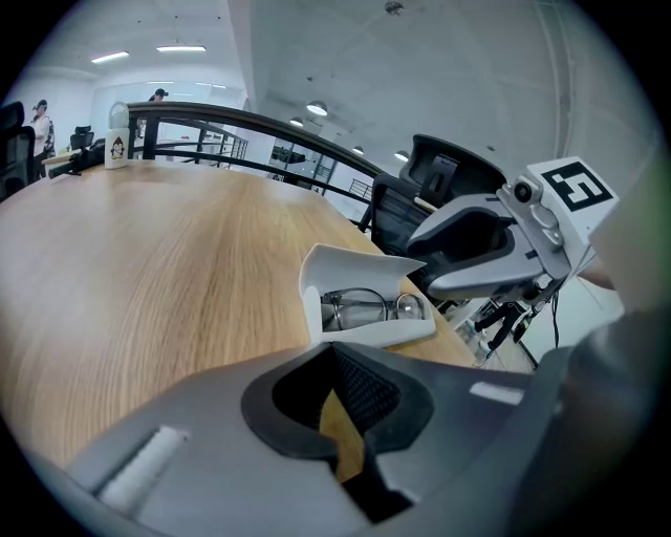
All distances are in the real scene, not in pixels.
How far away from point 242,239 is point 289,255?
0.068 metres

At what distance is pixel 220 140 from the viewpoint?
6.652ft

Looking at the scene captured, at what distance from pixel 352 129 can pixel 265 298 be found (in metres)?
6.817

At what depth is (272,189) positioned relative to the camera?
1.537 ft

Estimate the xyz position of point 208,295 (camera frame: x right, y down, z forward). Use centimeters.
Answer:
(-10.4, 2.6, 11.3)

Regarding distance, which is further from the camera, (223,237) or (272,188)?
(272,188)

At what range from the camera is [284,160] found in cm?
501.2

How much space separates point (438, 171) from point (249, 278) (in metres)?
0.446

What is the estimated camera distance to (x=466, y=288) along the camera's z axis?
0.093 meters

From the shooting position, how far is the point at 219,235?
0.181 m

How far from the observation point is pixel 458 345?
17.9 cm

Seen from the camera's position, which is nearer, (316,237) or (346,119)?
(316,237)

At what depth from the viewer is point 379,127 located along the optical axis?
4.026 meters

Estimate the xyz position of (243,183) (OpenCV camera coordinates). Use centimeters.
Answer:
(-27.2, -25.6, 42.6)

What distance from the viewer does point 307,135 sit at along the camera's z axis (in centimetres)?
67.7

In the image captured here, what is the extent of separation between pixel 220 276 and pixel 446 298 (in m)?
0.198

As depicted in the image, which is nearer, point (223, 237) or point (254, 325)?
point (254, 325)

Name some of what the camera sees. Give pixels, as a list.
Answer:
- open glasses case [363, 274]
